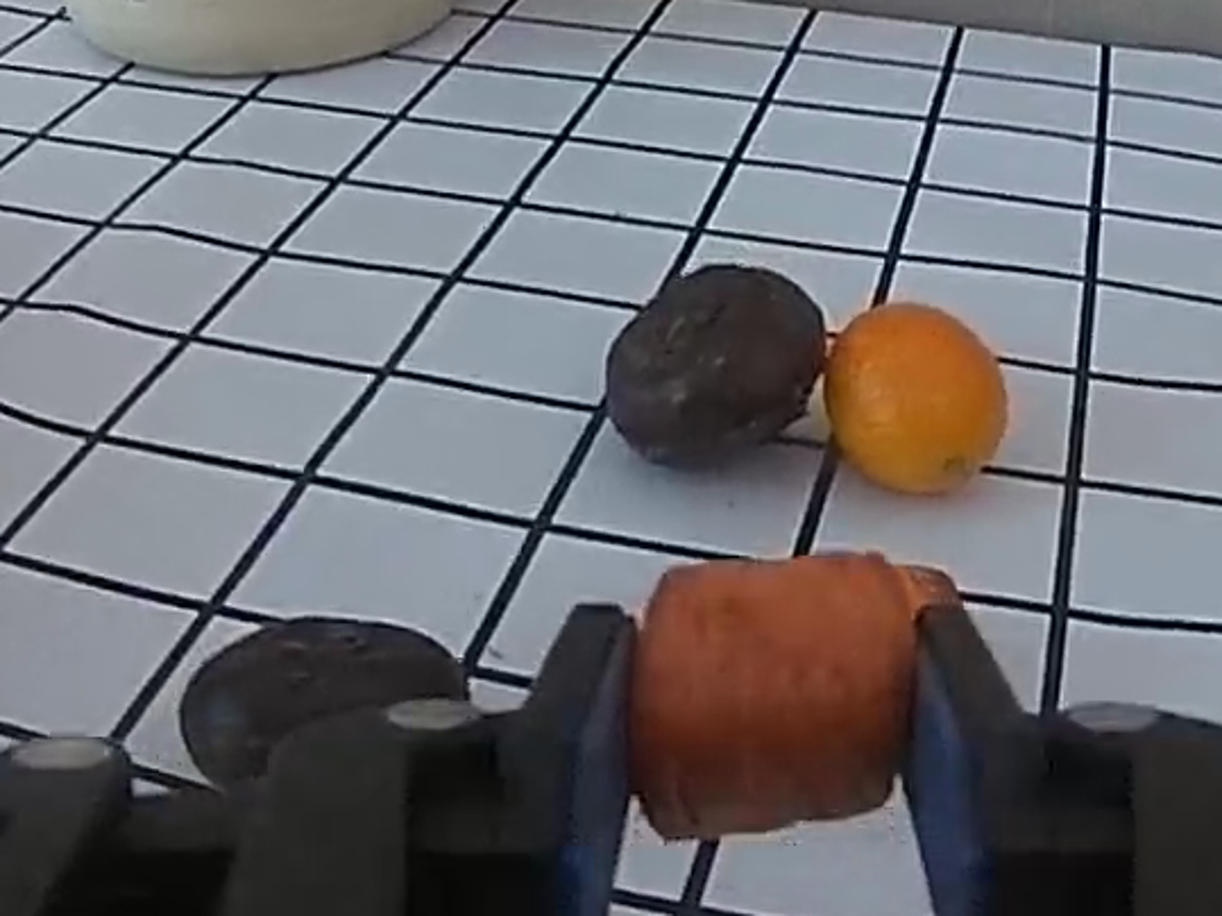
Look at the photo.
Query: Which one is deeper in the image, the small orange located at x=919, y=409 or the brown carrot stub?
Result: The small orange
Query: I'm wondering whether the small orange located at x=919, y=409 is less wide than 0.07 m. Write 1 for yes and 0 for no.
Result: 1
